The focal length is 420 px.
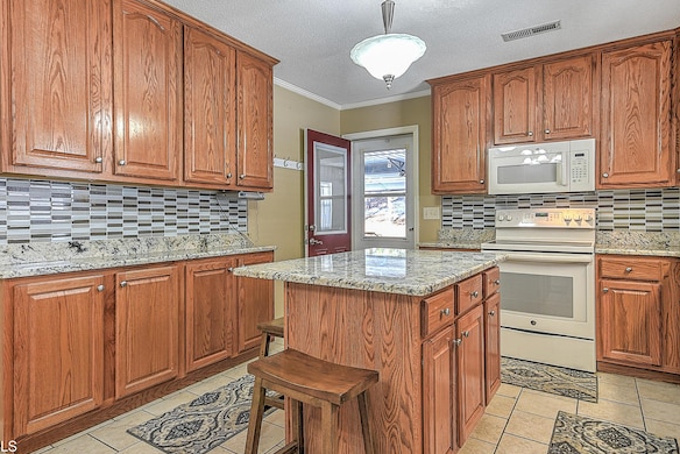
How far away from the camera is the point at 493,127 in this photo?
3623 mm

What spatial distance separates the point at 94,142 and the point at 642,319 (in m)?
3.61

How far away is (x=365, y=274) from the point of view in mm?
1663

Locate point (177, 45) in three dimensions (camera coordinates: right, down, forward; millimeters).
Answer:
(-1039, -1157, 2667)

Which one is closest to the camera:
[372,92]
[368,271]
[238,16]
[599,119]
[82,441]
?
[368,271]

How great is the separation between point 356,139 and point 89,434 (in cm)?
365

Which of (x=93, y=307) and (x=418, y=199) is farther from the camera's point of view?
(x=418, y=199)

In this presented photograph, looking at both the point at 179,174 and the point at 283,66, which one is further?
the point at 283,66

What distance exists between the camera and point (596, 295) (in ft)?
10.1

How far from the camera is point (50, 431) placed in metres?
2.04

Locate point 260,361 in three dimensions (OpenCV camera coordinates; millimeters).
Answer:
(-301, 506, 1598)

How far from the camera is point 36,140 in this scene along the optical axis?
78.4 inches

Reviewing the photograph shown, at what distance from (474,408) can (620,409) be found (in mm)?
1093

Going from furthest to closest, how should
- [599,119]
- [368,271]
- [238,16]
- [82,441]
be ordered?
[599,119] > [238,16] > [82,441] > [368,271]

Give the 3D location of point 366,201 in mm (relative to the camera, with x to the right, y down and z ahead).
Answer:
(296, -286, 4838)

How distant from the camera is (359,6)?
250 centimetres

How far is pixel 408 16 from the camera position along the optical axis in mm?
2634

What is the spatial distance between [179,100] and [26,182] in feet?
3.23

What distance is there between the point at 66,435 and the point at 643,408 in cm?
315

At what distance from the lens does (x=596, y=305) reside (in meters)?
3.08

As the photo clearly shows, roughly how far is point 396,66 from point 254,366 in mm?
1500

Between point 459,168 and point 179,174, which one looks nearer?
point 179,174

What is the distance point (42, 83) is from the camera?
201cm
